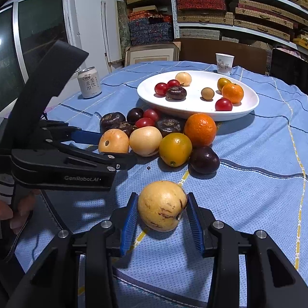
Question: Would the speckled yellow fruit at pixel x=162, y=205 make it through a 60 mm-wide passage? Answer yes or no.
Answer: yes

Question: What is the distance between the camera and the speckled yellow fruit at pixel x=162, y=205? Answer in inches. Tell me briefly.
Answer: The camera sees the speckled yellow fruit at pixel x=162, y=205 at a depth of 4.0 in.

